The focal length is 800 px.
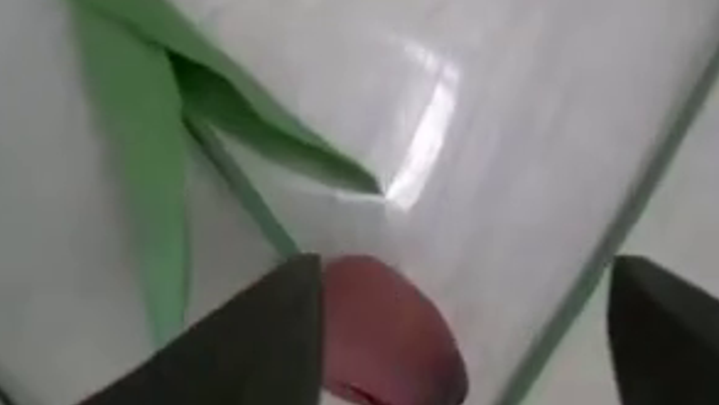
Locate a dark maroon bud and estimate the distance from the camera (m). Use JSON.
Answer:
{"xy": [391, 342], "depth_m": 0.184}

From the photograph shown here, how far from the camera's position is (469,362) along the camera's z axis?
0.219 m

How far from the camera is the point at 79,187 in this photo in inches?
7.64

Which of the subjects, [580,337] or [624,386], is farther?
[580,337]

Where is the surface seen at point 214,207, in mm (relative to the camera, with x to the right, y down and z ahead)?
(-35, 1, 197)

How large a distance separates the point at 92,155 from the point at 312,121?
0.179 ft

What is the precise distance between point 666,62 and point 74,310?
6.91 inches

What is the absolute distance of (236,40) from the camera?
7.90 inches

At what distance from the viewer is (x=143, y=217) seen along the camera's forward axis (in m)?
0.189

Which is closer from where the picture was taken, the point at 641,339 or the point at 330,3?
the point at 641,339

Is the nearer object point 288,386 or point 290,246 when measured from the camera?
point 288,386

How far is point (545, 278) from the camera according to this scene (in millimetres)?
223

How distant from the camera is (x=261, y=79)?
20.3 centimetres

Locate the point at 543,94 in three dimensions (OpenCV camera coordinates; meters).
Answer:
(0.052, -0.030, 0.220)

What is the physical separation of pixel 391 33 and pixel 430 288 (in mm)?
69

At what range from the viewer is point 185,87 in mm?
192

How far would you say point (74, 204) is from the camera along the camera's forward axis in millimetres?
194

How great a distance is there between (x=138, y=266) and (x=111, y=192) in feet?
0.062
